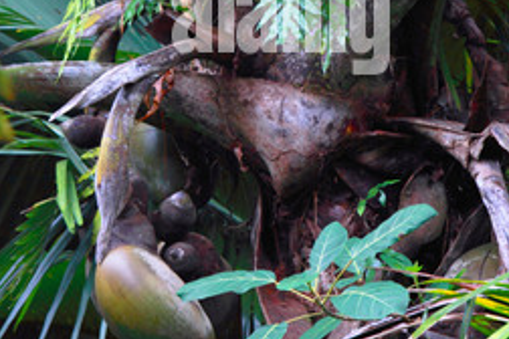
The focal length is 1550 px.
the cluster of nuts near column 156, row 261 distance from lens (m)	4.045
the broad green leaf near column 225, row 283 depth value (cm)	392.6
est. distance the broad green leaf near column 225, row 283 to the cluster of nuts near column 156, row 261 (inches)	8.7
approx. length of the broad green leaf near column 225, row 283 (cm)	24.8
